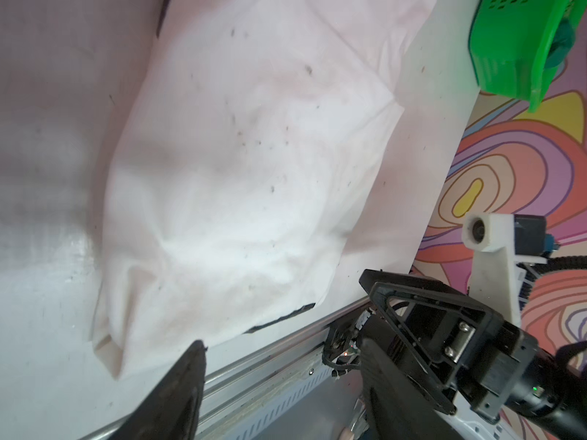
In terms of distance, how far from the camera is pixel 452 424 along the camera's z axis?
1.211 feet

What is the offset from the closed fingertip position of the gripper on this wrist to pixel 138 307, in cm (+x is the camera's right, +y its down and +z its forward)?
(-7.5, -0.8, 2.9)

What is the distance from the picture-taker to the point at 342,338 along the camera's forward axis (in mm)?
391

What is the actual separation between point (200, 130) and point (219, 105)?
1.5 cm

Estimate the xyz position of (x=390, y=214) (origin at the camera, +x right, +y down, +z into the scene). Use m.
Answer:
(0.151, -0.008, 0.394)

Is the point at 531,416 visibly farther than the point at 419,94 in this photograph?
No

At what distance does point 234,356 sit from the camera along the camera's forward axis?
0.747 ft

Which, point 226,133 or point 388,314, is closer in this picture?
point 226,133

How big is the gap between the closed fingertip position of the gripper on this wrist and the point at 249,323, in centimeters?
10.5

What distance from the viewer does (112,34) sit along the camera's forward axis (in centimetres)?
9.6

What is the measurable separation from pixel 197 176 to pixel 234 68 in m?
0.052

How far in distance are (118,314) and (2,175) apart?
0.071m

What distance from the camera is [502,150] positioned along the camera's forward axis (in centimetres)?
57.3

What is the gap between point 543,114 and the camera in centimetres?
53.2

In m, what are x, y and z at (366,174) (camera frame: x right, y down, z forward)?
(0.071, -0.042, 0.247)

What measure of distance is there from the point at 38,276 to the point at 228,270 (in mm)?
90

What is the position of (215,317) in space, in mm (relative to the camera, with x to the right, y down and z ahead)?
(-52, 60, 162)

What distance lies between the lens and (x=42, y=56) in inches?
3.35

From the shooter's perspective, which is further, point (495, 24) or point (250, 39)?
point (495, 24)

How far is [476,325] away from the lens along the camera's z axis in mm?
196

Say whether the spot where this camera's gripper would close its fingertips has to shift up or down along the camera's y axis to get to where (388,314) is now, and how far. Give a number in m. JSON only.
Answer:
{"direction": "down", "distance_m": 0.026}

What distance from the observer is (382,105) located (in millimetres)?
204

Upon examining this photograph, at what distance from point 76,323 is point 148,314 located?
0.116 feet

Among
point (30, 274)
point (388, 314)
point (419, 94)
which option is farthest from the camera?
point (419, 94)

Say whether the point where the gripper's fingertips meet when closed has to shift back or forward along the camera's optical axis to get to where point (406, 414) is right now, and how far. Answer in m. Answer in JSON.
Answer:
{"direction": "back", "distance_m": 0.030}

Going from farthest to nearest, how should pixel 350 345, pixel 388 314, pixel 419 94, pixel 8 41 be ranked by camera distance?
pixel 350 345, pixel 419 94, pixel 388 314, pixel 8 41
